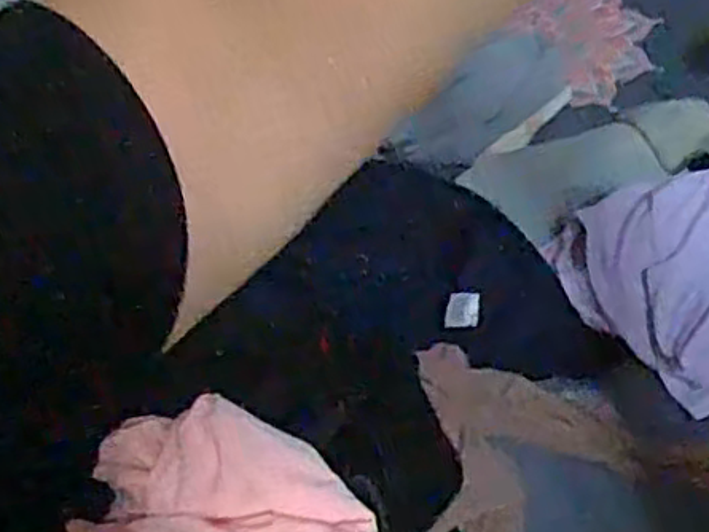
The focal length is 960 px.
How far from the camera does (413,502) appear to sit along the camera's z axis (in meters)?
0.75

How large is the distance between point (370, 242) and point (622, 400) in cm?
26.1

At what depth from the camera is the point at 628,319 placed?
2.776 feet

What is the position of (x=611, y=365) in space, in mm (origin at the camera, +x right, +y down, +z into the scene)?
(230, 90, 853)

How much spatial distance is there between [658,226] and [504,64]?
348mm

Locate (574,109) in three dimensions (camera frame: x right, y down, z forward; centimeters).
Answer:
(25.8, -18.4, 112.0)

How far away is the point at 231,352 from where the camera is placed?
2.497 ft

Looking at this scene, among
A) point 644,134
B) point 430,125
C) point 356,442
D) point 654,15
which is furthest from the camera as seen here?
point 654,15

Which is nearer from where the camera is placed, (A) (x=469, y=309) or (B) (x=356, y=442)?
(B) (x=356, y=442)

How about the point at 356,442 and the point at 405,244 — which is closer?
the point at 356,442

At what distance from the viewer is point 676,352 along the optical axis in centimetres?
82.1

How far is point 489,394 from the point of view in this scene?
83.4 centimetres

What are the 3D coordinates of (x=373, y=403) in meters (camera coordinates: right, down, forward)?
(0.016, 0.114, 0.795)

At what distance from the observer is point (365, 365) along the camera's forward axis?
80.9 centimetres

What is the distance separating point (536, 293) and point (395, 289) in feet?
0.44

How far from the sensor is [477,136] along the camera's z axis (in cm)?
110.0

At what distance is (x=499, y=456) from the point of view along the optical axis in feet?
2.63

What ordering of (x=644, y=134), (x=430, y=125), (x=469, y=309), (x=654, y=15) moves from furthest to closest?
(x=654, y=15), (x=430, y=125), (x=644, y=134), (x=469, y=309)

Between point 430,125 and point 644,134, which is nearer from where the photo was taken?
point 644,134

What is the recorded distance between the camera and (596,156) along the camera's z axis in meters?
0.96

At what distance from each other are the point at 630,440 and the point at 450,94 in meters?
0.47

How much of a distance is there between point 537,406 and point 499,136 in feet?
1.25

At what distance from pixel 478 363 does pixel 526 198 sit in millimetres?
188
